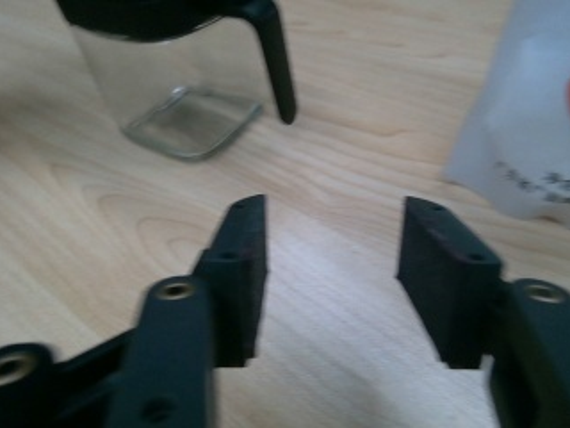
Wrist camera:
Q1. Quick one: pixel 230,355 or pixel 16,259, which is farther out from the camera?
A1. pixel 16,259

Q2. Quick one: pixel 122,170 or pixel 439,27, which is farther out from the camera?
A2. pixel 439,27

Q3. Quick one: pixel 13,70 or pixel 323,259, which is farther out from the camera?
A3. pixel 13,70

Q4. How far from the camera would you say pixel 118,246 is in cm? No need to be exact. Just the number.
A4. 17

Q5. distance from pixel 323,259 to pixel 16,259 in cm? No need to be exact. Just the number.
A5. 14

